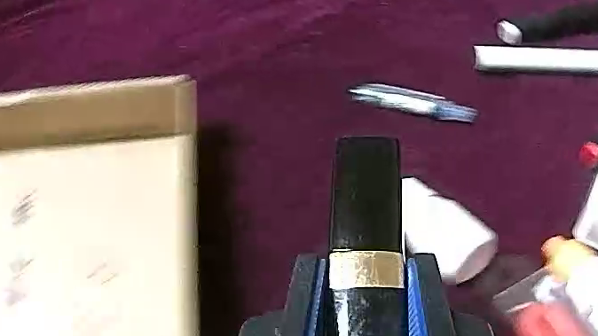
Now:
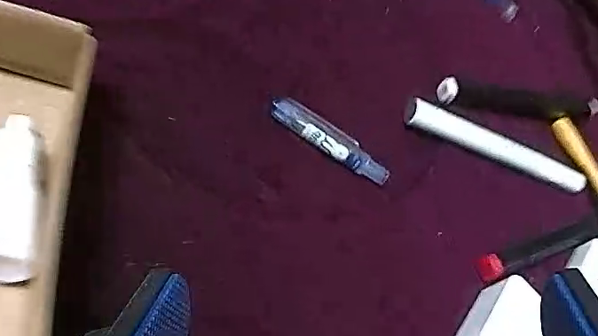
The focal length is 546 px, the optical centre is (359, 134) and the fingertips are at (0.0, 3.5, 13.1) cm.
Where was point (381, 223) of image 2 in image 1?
[477, 151]
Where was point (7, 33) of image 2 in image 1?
[119, 105]
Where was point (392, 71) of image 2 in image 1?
[453, 36]
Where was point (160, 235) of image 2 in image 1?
[279, 214]
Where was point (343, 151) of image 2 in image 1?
[427, 106]
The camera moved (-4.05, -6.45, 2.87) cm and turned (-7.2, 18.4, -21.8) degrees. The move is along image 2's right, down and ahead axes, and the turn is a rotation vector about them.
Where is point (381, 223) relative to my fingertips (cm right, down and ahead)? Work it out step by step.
Match in image 1: (477, 151)
Lens distortion: small
With the camera's turn undone = (477, 151) rotated by (7.2, -18.4, 21.8) degrees = (302, 93)
Parallax in y = 93 − 223 = -130 px
Pixels from centre = 93 − 134 = -41 px
Depth = (focal length × move down − pixels from centre × move ahead) ÷ parallax = (546 × (-6.45) − (-41) × 2.87) ÷ (-130) = (-3521.7 − (-117.67)) ÷ (-130) = -3404.03 ÷ (-130) = 26.2 cm
Right of the camera = (x − centre x) × depth ÷ focal length = (381 − 359) × 26.2 ÷ 546 = 1.1 cm
Down from the camera = (y − centre y) × depth ÷ focal length = (223 − 134) × 26.2 ÷ 546 = 4.3 cm
From the fingertips = (right, down, depth) − fingertips = (1.1, 4.3, 26.2) − (0.0, 3.5, 13.1) = (1.1, 0.8, 13.1) cm
Between the fingers? no
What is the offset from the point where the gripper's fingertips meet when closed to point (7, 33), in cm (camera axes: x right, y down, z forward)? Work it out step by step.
Match in image 1: (119, 105)
Lens distortion: large, but it mostly cancels out here
With the camera's turn undone = (119, 105) rotated by (7.2, -18.4, 21.8) degrees = (-88, -128)
Parallax in y = -128 − 33 = -161 px
Pixels from centre = -128 − 134 = -262 px
Depth = (focal length × move down − pixels from centre × move ahead) ÷ parallax = (546 × (-6.45) − (-262) × 2.87) ÷ (-161) = (-3521.7 − (-751.94)) ÷ (-161) = -2769.76 ÷ (-161) = 17.2 cm
Right of the camera ≈ -13.3 cm
Down from the camera ≈ -3.8 cm
From the fingertips = (right, down, depth) − fingertips = (-13.3, -3.8, 17.2) − (0.0, 3.5, 13.1) = (-13.3, -7.3, 4.1) cm
Between the fingers? no
